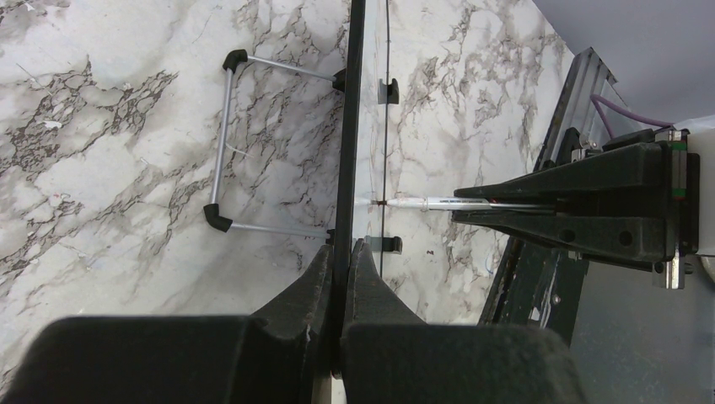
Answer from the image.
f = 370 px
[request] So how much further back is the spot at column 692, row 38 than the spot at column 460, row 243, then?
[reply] 0.178 m.
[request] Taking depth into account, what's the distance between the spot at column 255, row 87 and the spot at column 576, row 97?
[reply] 0.543 m.
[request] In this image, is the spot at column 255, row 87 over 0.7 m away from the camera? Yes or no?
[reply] No.
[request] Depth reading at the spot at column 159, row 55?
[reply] 0.286 m.
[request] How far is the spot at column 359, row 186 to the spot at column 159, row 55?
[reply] 0.245 m.
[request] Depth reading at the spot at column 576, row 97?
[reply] 0.607 m.
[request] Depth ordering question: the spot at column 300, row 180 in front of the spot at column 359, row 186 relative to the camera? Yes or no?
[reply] No.
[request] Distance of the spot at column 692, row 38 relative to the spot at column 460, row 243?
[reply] 0.560 m.
